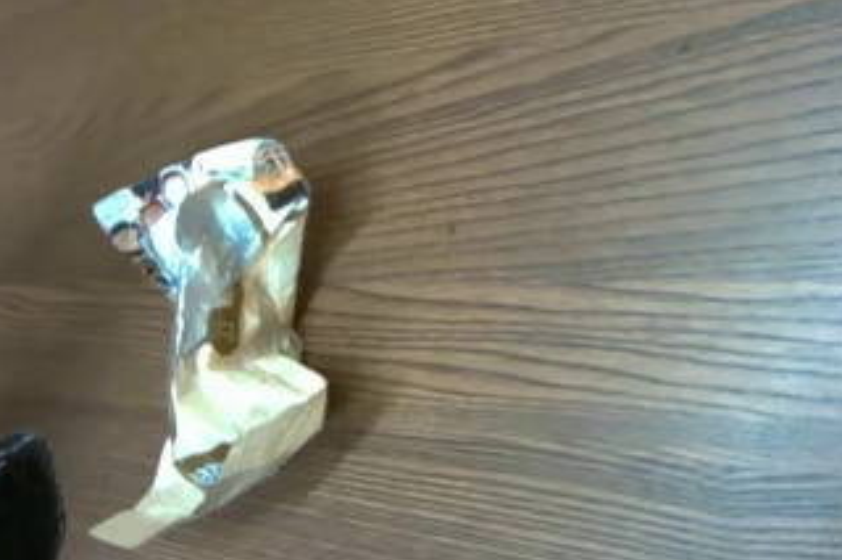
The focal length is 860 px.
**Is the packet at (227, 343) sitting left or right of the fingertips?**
In this image, the packet at (227, 343) sits on the gripper's left.

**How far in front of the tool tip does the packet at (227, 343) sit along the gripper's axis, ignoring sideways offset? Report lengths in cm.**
The forward distance from the fingertips along the approach axis to the packet at (227, 343) is 26.0 cm.

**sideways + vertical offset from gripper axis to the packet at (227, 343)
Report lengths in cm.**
The in-plane displacement from the gripper axis to the packet at (227, 343) amounts to 11.6 cm left and 17.3 cm down.

